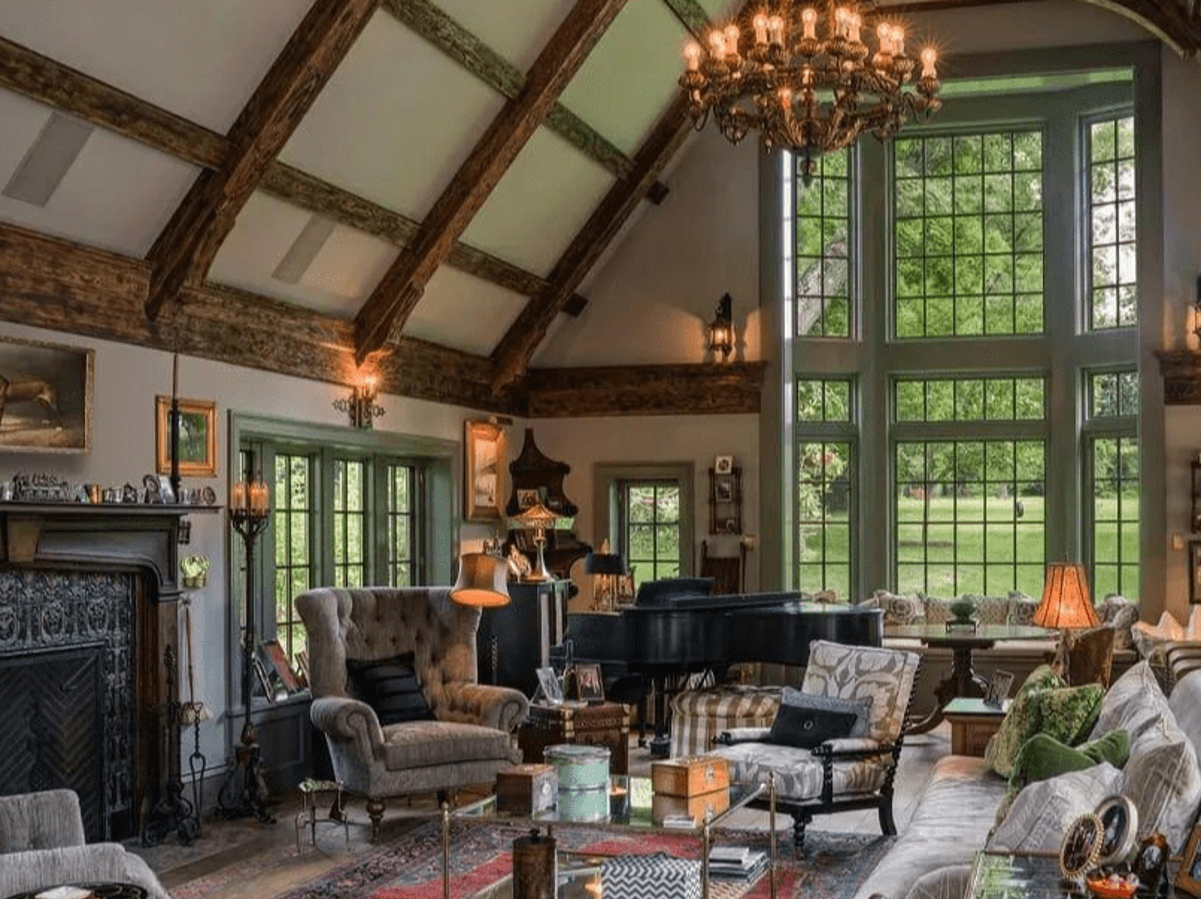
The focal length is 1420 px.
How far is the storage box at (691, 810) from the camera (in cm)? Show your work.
Opposite edges: (651, 811), (728, 806)
Real size ≈ 28.7 cm
Size in the image = √((728 − 651)² + (811 − 806)²) = 77 px
Depth = focal length × real size ÷ size in the image = 1420 × 28.7 ÷ 77 = 529.3 cm
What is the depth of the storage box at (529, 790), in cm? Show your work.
Opposite edges: (494, 788), (557, 788)
Real size ≈ 23.3 cm
Size in the image = 557 − 494 = 63 px
Depth = focal length × real size ÷ size in the image = 1420 × 23.3 ÷ 63 = 525.2 cm
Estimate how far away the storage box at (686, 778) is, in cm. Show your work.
Opposite edges: (652, 781), (731, 772)
Real size ≈ 29.8 cm
Size in the image = √((731 − 652)² + (781 − 772)²) = 80 px
Depth = focal length × real size ÷ size in the image = 1420 × 29.8 ÷ 80 = 529.0 cm
